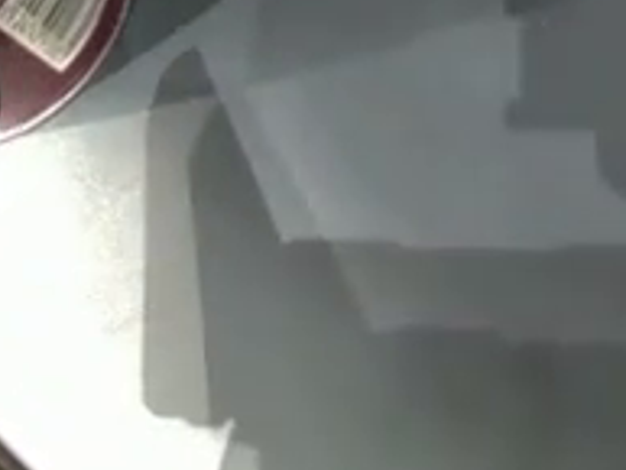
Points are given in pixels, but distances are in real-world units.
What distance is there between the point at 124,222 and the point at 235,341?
0.092ft

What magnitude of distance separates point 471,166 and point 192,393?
60 millimetres

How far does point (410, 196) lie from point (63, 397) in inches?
2.65

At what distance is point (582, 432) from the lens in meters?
0.178

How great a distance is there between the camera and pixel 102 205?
0.185m

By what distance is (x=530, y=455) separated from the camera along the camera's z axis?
17.8 cm

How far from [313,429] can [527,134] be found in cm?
6.1

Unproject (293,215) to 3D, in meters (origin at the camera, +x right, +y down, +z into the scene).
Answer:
(-0.003, -0.004, 0.183)

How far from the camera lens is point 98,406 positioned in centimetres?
18.2

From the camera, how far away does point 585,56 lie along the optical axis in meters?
0.183

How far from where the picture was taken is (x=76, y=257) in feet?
0.606

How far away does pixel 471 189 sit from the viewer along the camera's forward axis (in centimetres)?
18.2

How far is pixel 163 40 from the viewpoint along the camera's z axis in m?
0.186

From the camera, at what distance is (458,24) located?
0.184 metres

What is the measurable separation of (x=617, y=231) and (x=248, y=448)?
0.235ft

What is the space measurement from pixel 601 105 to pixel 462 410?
0.057 meters

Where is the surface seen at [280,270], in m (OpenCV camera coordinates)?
(-0.005, 0.006, 0.182)

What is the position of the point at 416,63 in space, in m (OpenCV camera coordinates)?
(0.018, -0.030, 0.184)
